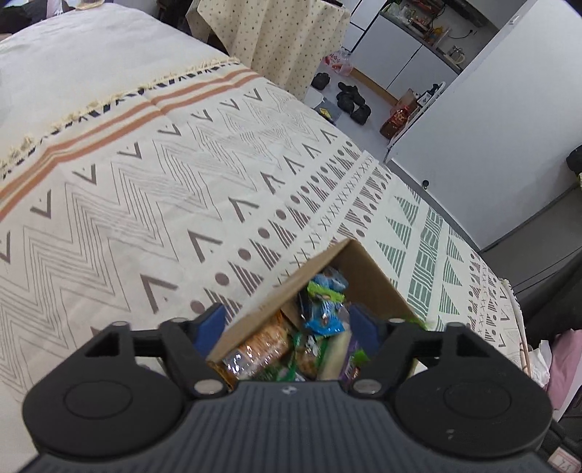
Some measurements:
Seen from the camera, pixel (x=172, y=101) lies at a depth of 0.425 meters.
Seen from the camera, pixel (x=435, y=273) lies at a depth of 0.492 meters.
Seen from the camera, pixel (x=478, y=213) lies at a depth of 1.383 meters.
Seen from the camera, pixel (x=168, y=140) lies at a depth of 0.378 meters.
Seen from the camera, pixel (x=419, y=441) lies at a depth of 0.039 meters.
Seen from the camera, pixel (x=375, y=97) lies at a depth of 2.116 meters.
